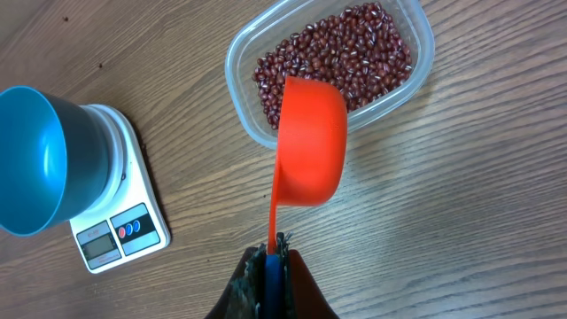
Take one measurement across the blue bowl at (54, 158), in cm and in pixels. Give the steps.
True size ≈ 13.6 cm
Opposite edges: (54, 97), (54, 224)
Size in pixels = 224 - 97 = 127 px
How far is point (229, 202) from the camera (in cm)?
33.7
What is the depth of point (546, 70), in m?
0.229
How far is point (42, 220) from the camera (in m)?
0.347
